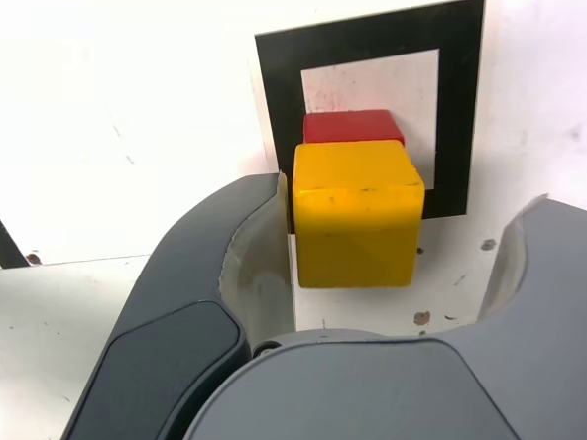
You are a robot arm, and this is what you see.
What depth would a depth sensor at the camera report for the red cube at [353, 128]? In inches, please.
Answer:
6.4 inches.
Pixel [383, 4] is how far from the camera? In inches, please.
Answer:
6.4 inches.
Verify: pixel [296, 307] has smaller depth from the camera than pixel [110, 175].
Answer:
No.
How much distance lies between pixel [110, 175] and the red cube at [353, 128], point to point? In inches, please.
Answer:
5.2 inches.
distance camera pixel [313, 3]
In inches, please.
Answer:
6.4 inches.
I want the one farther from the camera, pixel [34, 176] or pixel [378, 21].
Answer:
Pixel [34, 176].
